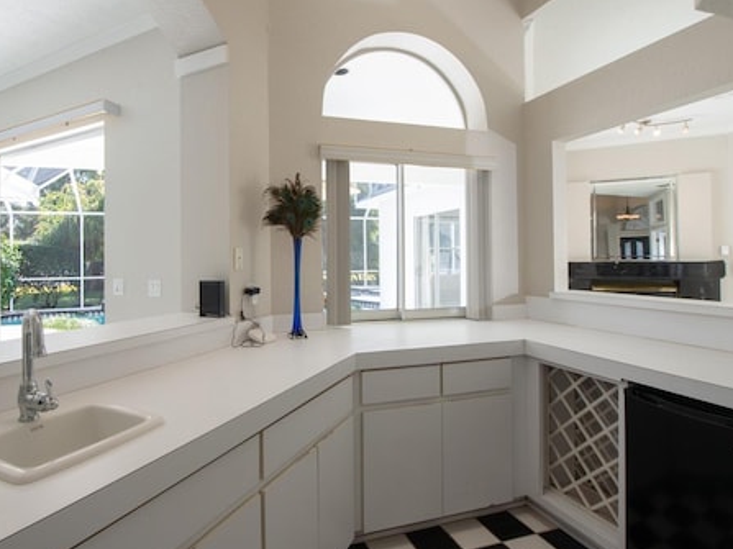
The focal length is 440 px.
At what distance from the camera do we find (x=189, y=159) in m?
2.16

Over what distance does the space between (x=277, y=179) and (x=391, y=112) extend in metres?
0.97

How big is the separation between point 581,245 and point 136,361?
5325 mm

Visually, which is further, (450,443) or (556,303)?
(556,303)

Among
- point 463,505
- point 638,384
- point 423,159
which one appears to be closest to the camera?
point 638,384

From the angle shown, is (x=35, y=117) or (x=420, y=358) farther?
(x=35, y=117)

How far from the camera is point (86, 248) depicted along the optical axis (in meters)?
6.20

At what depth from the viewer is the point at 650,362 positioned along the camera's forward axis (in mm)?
1908

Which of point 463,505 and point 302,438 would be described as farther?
point 463,505

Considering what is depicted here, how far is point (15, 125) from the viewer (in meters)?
3.24

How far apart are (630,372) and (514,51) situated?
234cm

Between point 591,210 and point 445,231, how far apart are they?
3.16 meters

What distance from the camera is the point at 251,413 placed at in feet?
3.97

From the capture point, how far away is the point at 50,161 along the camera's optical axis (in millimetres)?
5128

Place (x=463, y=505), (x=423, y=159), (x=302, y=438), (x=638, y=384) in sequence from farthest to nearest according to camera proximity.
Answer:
(x=423, y=159)
(x=463, y=505)
(x=638, y=384)
(x=302, y=438)

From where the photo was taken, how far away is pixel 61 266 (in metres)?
6.13

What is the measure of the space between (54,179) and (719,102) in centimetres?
842

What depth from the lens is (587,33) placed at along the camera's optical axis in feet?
10.8

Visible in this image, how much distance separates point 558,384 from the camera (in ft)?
7.99

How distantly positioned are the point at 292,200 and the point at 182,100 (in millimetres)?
767

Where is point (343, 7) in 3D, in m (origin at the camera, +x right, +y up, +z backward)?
(-0.15, 1.62, -2.61)

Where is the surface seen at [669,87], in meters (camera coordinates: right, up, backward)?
(1.48, 0.93, -2.33)

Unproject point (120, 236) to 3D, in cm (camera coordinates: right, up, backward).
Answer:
(-174, 27, -294)
